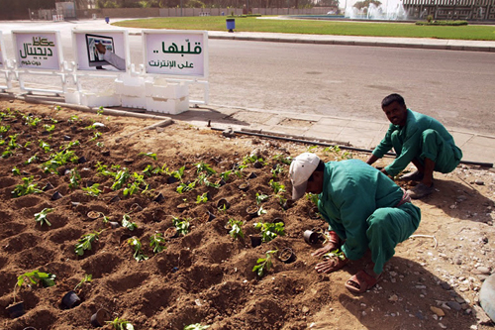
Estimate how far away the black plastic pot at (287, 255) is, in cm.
375.2
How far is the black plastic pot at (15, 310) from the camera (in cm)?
304.5
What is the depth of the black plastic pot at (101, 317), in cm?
302.1
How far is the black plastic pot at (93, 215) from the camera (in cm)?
436.7
